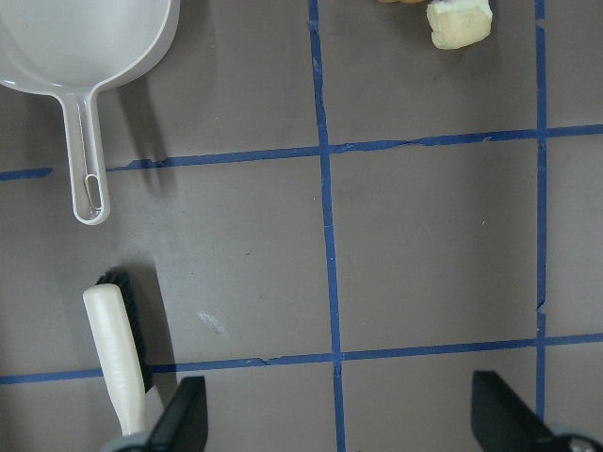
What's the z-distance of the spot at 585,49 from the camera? Approx. 0.460 m.
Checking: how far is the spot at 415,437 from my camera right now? Approx. 0.524 m.
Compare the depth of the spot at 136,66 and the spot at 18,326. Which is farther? The spot at 18,326.
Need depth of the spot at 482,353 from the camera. Approx. 0.509 m.
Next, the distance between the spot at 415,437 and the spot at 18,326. Approx. 0.486 m.
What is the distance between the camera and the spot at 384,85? Approx. 0.467 m.
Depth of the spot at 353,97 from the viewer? Approx. 0.469 m.
